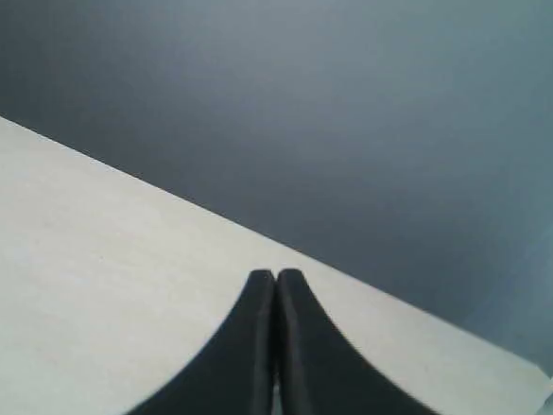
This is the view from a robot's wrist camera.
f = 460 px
[request] Measure how much further back pixel (292, 78) is relative to pixel (37, 178).
[reply] about 16.2 inches
[request] which is deeper pixel (258, 25) or pixel (515, 218)
[reply] pixel (515, 218)
[request] Range to pixel (450, 296)?
[reply] about 53.7 inches
